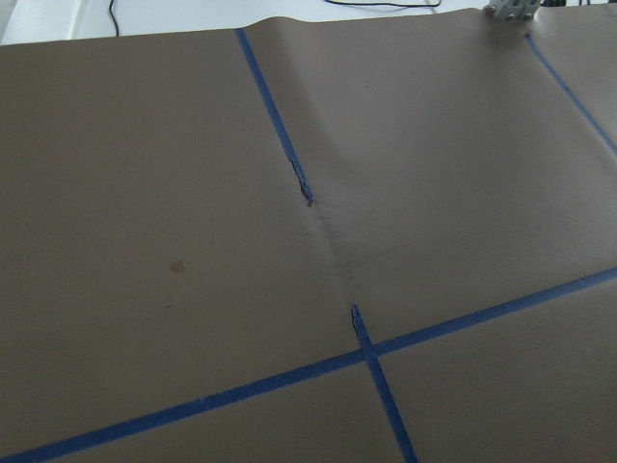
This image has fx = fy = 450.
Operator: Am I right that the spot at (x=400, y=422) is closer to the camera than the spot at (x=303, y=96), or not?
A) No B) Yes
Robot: B
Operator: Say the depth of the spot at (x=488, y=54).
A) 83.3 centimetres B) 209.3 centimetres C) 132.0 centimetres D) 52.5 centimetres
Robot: D
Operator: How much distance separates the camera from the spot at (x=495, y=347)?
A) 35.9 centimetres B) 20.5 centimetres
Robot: A
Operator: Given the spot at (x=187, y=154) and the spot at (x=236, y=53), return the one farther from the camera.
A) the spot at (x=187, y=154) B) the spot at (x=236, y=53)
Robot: B
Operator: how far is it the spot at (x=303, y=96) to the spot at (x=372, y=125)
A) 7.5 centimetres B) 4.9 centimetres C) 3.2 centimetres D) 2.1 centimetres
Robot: A
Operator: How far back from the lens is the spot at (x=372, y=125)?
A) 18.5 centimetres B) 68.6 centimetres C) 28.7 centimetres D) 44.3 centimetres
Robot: D
